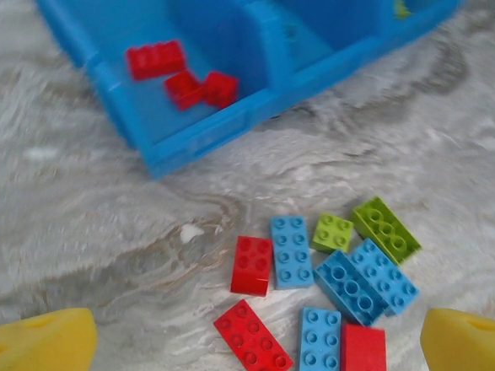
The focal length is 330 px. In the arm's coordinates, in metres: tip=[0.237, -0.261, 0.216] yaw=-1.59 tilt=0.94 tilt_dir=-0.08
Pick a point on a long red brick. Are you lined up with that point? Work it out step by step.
Long red brick: pixel (252, 344)
Where the gripper would land if lowered vertically: (235, 359)
Offset right in the picture ≈ 0.013 m
Offset up in the picture ≈ 0.011 m
Picture right, in the arm's axes = (cos(yaw), sin(yaw)) = (cos(-1.59), sin(-1.59)) = (-0.019, -1.000)
Picture up, in the arm's axes = (-sin(yaw), cos(yaw)) = (1.000, -0.019)
Move = offset right × picture right + offset up × picture up = 0.013 × (-0.019, -1.000) + 0.011 × (1.000, -0.019) = (0.011, -0.013) m
Target = tip + move = (0.237, -0.261) + (0.011, -0.013) = (0.248, -0.274) m
Distance to move = √(0.011² + (-0.013)²) = 0.017 m
Lined up (within 0.02 m)? 0.017 < 0.02, so yes
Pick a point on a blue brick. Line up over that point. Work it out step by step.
Blue brick: pixel (320, 350)
Where the gripper would land if lowered vertically: (235, 359)
Offset right in the picture ≈ 0.066 m
Offset up in the picture ≈ 0.007 m
Picture right, in the arm's axes = (cos(yaw), sin(yaw)) = (cos(-1.59), sin(-1.59)) = (-0.019, -1.000)
Picture up, in the arm's axes = (-sin(yaw), cos(yaw)) = (1.000, -0.019)
Move = offset right × picture right + offset up × picture up = 0.066 × (-0.019, -1.000) + 0.007 × (1.000, -0.019) = (0.006, -0.066) m
Target = tip + move = (0.237, -0.261) + (0.006, -0.066) = (0.243, -0.327) m
Distance to move = √(0.006² + (-0.066)²) = 0.066 m
Lined up to begin with (within 0.02 m)? 0.066 ≥ 0.02, so no
